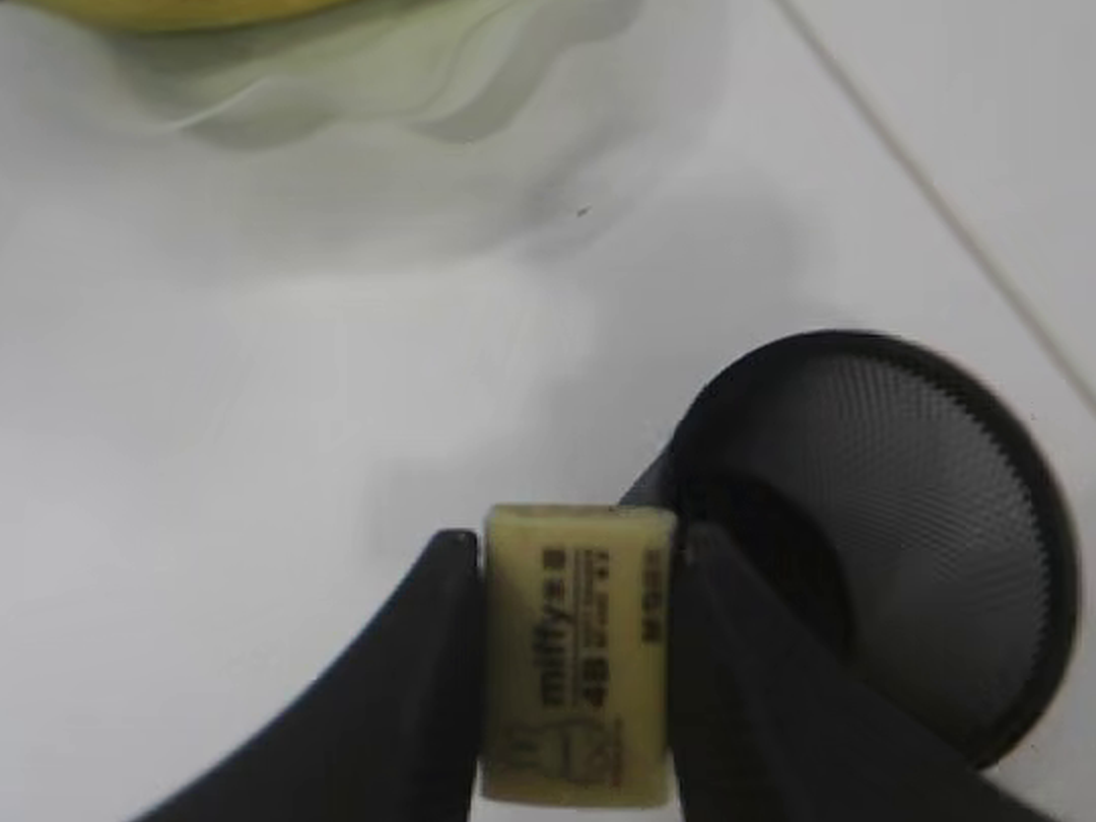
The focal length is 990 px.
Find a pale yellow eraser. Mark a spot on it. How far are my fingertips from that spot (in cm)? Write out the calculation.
Where the fingertips would meet: pixel (571, 558), depth ~ 12.1 cm
Pale yellow eraser: pixel (573, 654), depth ~ 11.1 cm
Forward = object depth - fingertip depth = 11.1 - 12.1 = -1.0 cm
Right of the fingertips ~ 0.0 cm
Down from the fingertips ~ 0.8 cm
Distance = sqrt(forward**2 + right**2 + down**2) = sqrt((-1.0)**2 + 0.0**2 + 0.8**2) = 1.3 cm
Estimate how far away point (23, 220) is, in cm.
29.2
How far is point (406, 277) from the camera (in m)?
0.306
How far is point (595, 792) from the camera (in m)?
0.111
